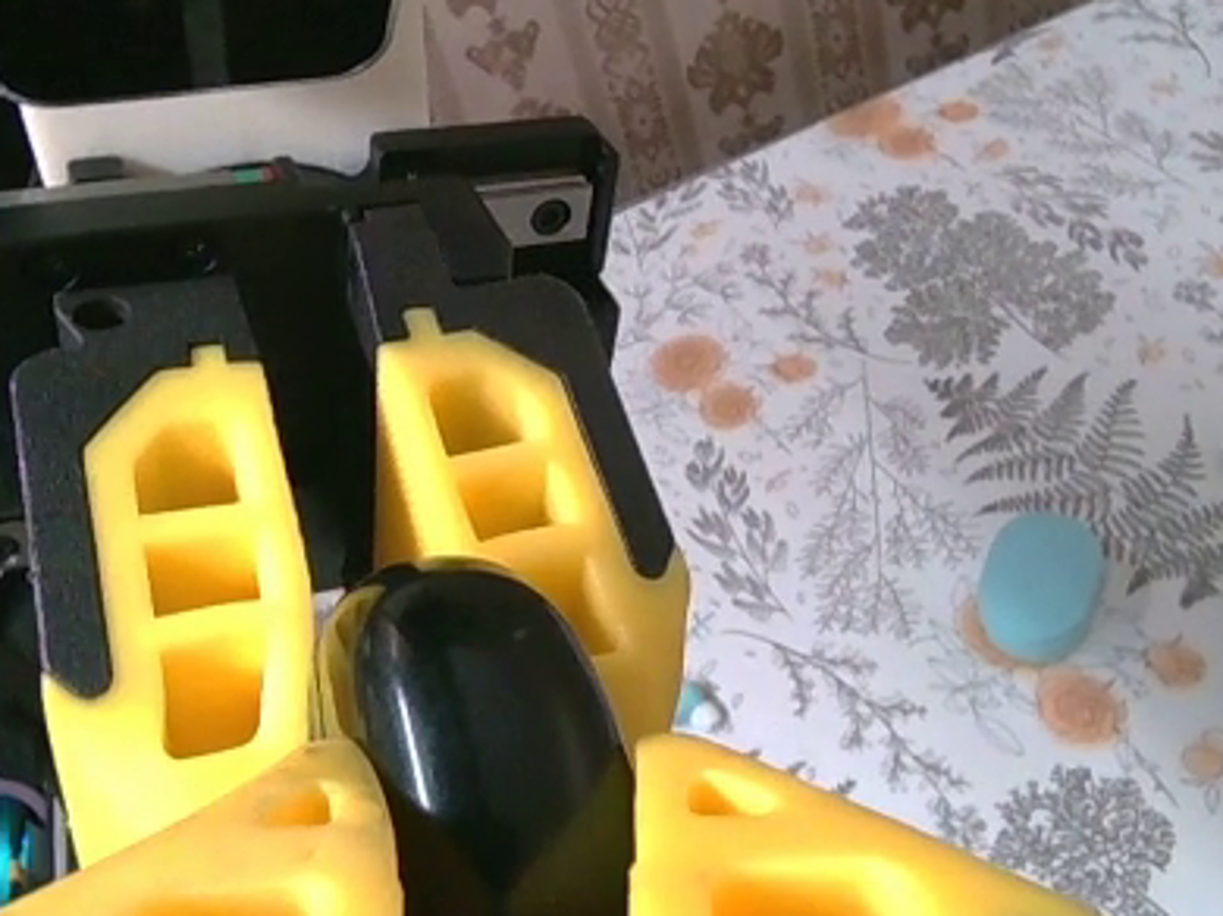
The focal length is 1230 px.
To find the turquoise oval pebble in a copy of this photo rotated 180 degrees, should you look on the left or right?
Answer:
left
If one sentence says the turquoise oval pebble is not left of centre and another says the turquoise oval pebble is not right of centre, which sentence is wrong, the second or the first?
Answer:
the second
